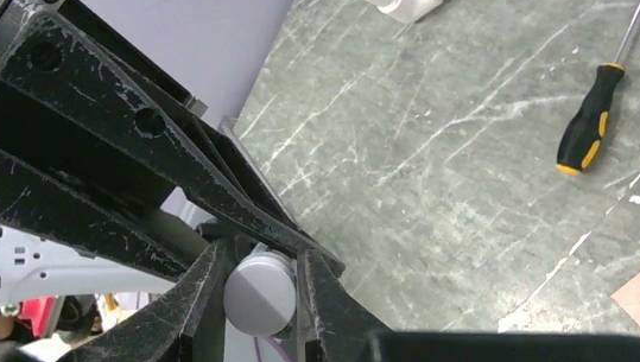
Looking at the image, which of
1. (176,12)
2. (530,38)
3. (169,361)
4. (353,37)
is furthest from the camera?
(176,12)

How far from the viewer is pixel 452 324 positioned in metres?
0.478

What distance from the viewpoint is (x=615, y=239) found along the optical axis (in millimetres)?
388

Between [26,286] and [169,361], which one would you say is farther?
[26,286]

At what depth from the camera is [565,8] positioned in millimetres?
439

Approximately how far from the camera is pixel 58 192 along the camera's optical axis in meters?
0.142

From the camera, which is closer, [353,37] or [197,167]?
[197,167]

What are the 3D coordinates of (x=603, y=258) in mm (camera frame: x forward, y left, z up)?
(392, -209, -57)

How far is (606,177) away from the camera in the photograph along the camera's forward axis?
0.399 m

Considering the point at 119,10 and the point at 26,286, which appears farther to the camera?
the point at 119,10

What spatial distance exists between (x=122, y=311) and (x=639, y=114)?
0.916m

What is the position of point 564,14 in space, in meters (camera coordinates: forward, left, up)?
(0.440, -0.201, 0.137)

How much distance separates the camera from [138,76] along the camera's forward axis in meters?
0.166

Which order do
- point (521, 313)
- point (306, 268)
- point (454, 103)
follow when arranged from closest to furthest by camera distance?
point (306, 268) → point (521, 313) → point (454, 103)

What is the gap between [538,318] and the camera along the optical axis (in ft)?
1.382

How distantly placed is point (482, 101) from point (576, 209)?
5.15 inches

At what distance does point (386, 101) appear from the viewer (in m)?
0.577

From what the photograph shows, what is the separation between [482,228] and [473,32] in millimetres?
187

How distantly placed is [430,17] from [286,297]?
47.1 centimetres

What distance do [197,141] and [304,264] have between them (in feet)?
0.276

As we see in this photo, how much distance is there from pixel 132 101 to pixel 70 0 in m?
0.041

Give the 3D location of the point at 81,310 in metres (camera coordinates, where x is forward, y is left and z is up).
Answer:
(1.515, 0.730, -0.395)

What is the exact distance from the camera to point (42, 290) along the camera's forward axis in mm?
443
